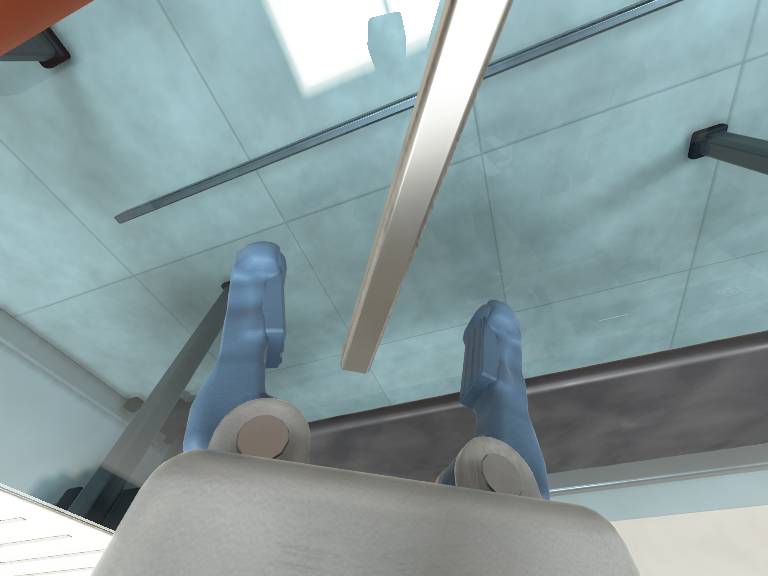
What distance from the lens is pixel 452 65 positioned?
3.88 inches

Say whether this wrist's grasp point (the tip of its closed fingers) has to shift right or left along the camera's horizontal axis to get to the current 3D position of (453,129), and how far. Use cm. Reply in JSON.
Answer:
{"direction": "right", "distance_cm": 2.5}

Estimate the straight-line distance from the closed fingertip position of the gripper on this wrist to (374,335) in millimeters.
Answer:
51

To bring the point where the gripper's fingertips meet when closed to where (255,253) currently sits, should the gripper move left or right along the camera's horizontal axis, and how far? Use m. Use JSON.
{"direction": "left", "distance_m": 0.040}

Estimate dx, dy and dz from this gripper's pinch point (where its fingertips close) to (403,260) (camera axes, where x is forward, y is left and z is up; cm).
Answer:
(1.8, -0.9, 1.5)

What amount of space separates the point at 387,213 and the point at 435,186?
0.022 metres

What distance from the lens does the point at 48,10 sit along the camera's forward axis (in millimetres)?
95

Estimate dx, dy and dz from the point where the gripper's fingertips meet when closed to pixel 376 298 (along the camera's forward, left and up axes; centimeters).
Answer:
(3.0, 0.3, -0.3)

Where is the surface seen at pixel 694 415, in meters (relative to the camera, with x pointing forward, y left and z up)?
(0.218, -0.215, -0.088)

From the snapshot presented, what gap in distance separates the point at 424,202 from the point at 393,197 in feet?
0.041

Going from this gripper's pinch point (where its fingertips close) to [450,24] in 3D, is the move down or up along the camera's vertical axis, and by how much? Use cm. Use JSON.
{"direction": "up", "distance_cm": 8.0}

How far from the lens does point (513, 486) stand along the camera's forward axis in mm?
66

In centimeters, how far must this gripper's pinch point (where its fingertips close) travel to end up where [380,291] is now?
2.8

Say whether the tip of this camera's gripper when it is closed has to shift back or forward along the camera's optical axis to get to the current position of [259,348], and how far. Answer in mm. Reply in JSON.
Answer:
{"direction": "back", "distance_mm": 45}

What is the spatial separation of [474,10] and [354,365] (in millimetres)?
161

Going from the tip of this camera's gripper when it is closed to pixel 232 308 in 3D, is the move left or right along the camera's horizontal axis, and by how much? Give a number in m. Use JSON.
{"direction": "left", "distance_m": 0.041}

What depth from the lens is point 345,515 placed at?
0.133 ft

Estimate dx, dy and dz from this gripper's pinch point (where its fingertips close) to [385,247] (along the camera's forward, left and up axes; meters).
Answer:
(0.014, -0.001, 0.020)

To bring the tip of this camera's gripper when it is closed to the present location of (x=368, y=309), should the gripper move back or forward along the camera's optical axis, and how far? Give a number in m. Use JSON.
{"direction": "forward", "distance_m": 0.035}

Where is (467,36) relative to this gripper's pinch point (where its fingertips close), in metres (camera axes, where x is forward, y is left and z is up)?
(-0.029, -0.026, 0.078)
